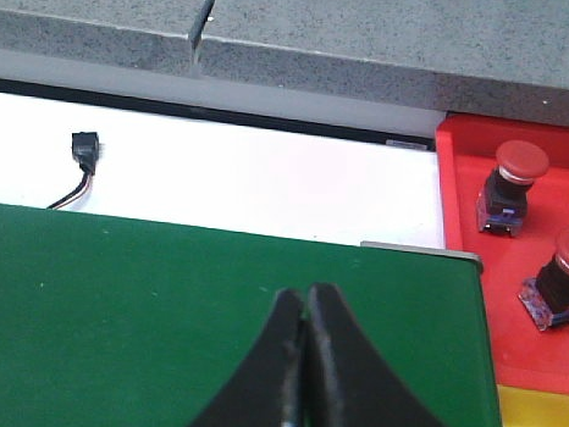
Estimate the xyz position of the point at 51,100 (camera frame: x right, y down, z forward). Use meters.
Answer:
(-0.214, -0.104, 0.558)

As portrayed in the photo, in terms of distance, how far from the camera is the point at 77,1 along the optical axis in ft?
1.631

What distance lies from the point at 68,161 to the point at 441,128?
0.320m

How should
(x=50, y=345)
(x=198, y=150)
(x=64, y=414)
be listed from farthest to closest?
(x=198, y=150) > (x=50, y=345) > (x=64, y=414)

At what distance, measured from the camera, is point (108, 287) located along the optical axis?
0.354 metres

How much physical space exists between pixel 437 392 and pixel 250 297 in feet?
0.377

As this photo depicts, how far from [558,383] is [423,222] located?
0.530 feet

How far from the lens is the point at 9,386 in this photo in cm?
31.4

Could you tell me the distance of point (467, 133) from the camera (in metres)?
0.521

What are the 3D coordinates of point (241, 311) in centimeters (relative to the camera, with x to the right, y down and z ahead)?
(-2.5, 5.6, 34.9)

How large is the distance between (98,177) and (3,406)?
0.229 m

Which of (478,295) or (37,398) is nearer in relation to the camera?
(37,398)

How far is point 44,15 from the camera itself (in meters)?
0.481

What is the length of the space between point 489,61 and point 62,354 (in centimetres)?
38.0

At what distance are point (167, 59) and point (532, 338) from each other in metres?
0.353

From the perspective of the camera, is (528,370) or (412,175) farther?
(412,175)

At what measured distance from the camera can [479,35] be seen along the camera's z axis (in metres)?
0.509

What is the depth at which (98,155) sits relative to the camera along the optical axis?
1.690 ft

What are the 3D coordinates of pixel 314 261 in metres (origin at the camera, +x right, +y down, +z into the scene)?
(0.019, 0.030, 0.374)

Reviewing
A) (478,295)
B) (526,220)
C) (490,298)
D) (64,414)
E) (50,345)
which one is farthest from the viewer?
(526,220)

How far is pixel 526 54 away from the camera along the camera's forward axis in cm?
49.4

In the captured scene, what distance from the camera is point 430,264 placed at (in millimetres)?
379

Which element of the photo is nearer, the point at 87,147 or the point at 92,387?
the point at 92,387
